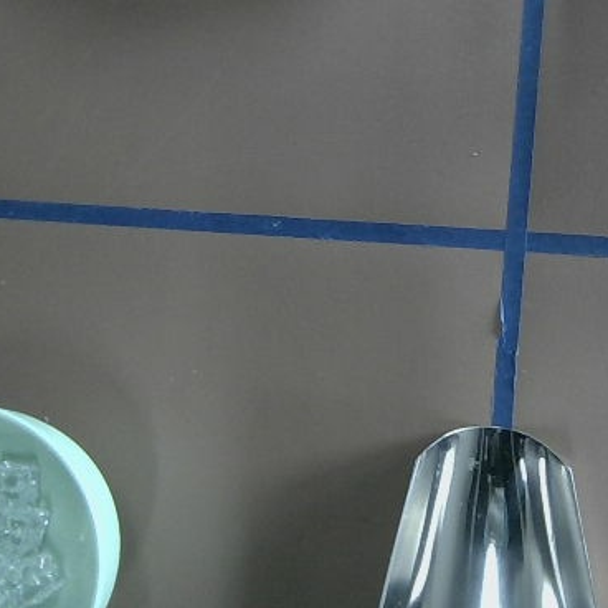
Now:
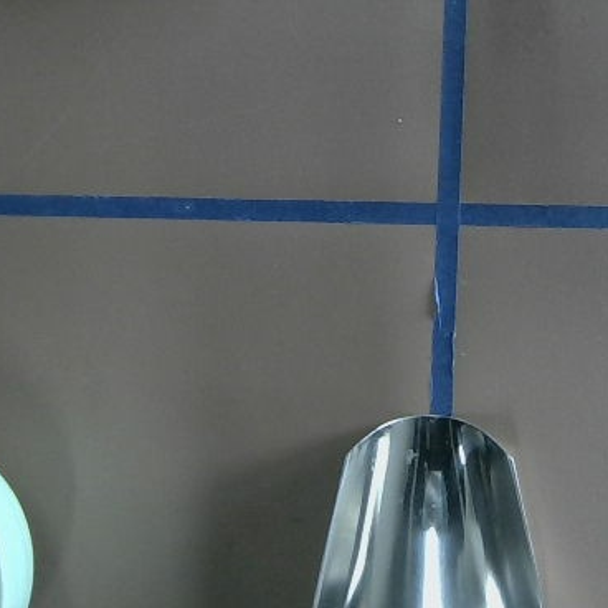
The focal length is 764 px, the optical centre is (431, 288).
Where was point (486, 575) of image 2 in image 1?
[542, 580]
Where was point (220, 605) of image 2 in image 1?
[288, 596]
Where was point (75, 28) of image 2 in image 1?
[180, 58]
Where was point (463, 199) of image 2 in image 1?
[530, 227]
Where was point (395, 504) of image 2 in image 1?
[458, 509]
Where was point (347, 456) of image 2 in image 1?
[416, 462]
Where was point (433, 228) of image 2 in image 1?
[501, 254]
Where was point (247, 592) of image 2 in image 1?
[313, 585]
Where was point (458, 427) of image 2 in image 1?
[519, 439]
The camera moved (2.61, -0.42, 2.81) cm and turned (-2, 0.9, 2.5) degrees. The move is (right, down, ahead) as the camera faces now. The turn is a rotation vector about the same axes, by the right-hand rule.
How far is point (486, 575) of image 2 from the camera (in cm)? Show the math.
Match in image 1: (542, 580)
Lens distortion: small
Without the rotation = (542, 580) rotated by (2, -0.9, -2.5) degrees = (540, 544)
Shift in x = 540 - 486 = 54 px
Pixels from centre = 540 - 431 = 109 px
Depth = (focal length · move right - pixels from centre · move ahead) / shift = (764 · 2.61 - 109 · 2.81) / 54 = (1994.04 - 306.29) / 54 = 1687.75 / 54 = 31.3 cm
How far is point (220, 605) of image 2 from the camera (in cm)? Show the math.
Match in image 1: (288, 596)
Lens distortion: small
Without the rotation = (288, 596) rotated by (2, -0.9, -2.5) degrees = (290, 572)
Shift in x = 290 - 220 = 70 px
Pixels from centre = 290 - 431 = -141 px
Depth = (focal length · move right - pixels from centre · move ahead) / shift = (764 · 2.61 - (-141) · 2.81) / 70 = (1994.04 - (-396.21)) / 70 = 2390.25 / 70 = 34.1 cm
